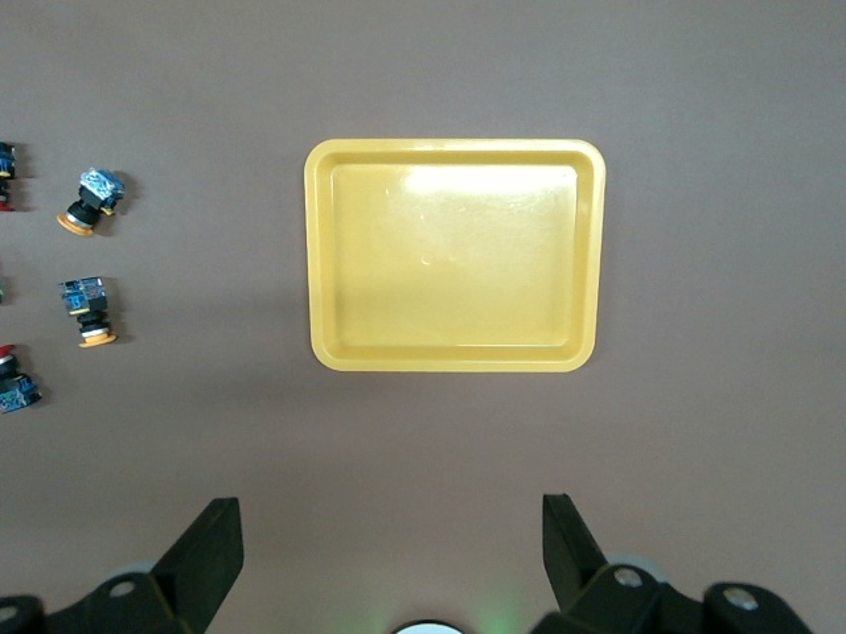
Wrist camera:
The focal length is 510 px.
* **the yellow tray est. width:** 335 mm
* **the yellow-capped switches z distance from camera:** 590 mm
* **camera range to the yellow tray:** 586 mm
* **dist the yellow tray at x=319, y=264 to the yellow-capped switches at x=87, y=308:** 276 mm
